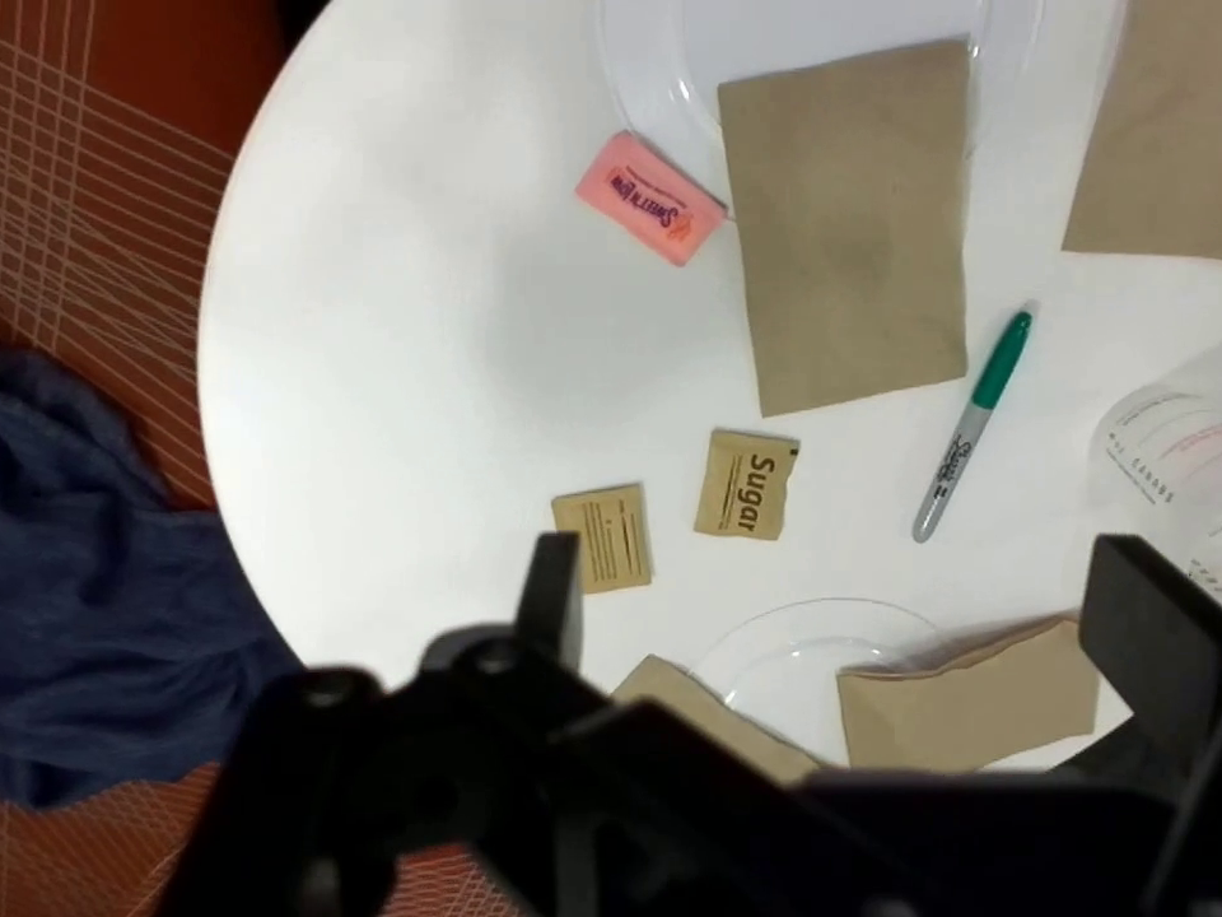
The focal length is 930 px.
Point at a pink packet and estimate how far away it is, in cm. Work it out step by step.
Location: (649, 201)
Opposite edges: (596, 157), (705, 241)
Apparent span = √((705 − 596)² + (241 − 157)²) = 138 px
Physical span ≈ 6.2 cm
Distance = focal length × physical span ÷ apparent span = 930 × 6.2 ÷ 138 = 41.8 cm
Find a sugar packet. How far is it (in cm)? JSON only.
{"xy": [747, 485], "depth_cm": 49.1}
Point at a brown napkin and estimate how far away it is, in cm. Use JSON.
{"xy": [853, 228], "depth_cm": 43.1}
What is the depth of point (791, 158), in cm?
41.4
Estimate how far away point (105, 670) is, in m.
0.79
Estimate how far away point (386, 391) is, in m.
0.46
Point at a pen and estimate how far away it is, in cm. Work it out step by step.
Location: (970, 428)
Opposite edges: (914, 539), (1028, 309)
Apparent span = √((1028 − 914)² + (539 − 309)²) = 257 px
Physical span ≈ 13.6 cm
Distance = focal length × physical span ÷ apparent span = 930 × 13.6 ÷ 257 = 49.2 cm
